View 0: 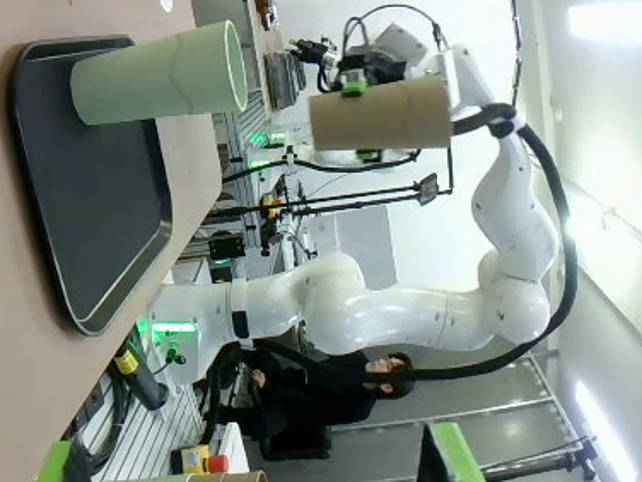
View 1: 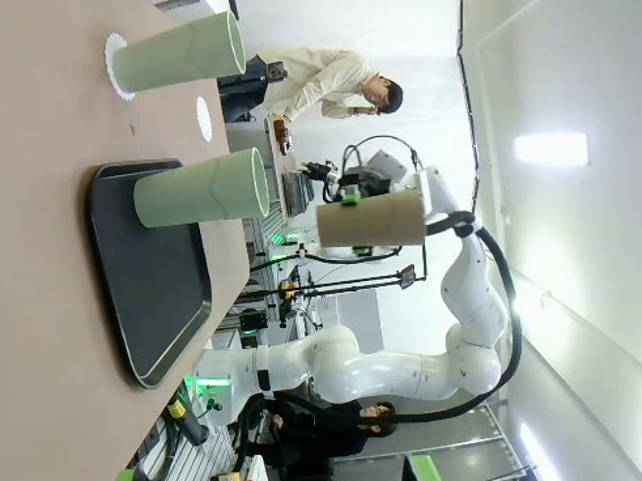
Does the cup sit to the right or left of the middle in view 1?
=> left
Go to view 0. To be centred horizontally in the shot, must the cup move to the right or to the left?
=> right
